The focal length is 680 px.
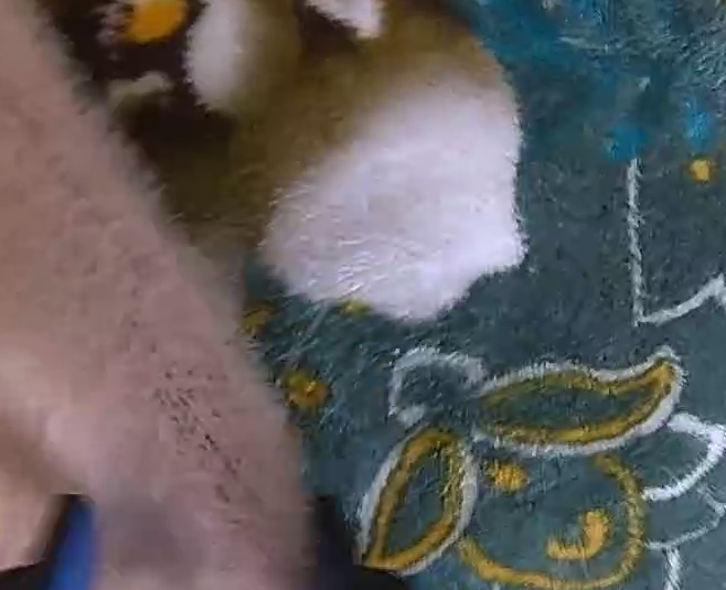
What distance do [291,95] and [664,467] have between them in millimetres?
102

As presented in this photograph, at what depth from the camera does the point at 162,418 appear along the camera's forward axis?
12.0 cm

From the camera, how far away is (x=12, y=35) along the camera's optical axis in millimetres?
113

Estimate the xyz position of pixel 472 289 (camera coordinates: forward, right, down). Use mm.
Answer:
(123, 20, -1)

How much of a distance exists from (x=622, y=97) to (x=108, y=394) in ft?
0.364

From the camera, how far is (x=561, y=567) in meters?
0.131

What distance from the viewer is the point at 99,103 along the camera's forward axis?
12.2 cm

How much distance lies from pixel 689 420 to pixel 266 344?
3.40 inches

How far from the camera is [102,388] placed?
4.65 inches

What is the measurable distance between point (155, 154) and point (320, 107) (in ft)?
0.108

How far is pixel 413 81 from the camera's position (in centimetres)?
11.9

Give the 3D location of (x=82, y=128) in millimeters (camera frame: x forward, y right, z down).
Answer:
(118, -52, -32)

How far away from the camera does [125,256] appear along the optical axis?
11.8 centimetres

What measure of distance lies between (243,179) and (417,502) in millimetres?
71

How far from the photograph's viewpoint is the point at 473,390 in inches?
4.94

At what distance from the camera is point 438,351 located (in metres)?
0.125

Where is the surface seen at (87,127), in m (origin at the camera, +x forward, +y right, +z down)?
(0.119, -0.051, -0.033)

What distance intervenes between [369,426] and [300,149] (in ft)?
0.174
